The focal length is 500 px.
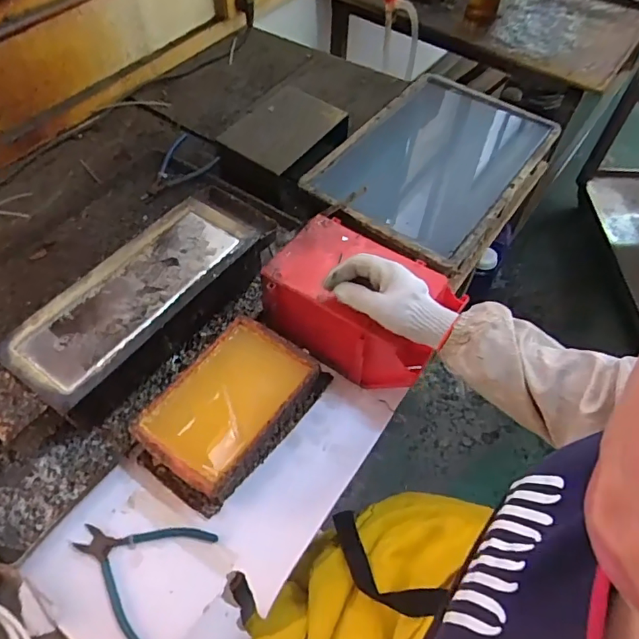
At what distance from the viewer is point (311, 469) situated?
1.963 feet

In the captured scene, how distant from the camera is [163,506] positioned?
22.47 inches

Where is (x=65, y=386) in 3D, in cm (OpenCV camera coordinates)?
(-29.1, 7.7, 56.7)

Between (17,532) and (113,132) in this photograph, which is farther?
(113,132)

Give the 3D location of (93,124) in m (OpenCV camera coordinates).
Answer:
(-0.457, -0.394, 1.001)

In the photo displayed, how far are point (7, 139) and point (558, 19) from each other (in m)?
1.304

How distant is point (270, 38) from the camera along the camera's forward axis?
3.941ft

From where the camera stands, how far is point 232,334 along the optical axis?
633 mm

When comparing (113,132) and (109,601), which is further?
(113,132)

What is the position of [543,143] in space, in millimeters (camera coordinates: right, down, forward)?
(390, -306, 861)

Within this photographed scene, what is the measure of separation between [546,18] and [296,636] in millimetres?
1452

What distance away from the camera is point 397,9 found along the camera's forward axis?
1205 millimetres

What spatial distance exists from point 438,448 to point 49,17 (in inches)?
52.82

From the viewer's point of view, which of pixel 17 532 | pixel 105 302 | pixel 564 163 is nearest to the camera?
pixel 17 532

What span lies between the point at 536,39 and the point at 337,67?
51.9cm

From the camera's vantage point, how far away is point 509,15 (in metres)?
1.256

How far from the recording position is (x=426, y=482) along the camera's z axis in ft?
4.491

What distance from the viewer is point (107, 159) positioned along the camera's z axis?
0.915 meters

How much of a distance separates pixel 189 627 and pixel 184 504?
4.84 inches

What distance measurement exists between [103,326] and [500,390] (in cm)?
46.7

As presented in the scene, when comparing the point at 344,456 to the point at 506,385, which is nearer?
the point at 506,385

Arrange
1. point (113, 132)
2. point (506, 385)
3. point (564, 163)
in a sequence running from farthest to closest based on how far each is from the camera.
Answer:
point (564, 163)
point (113, 132)
point (506, 385)

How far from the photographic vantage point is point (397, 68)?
142.2cm
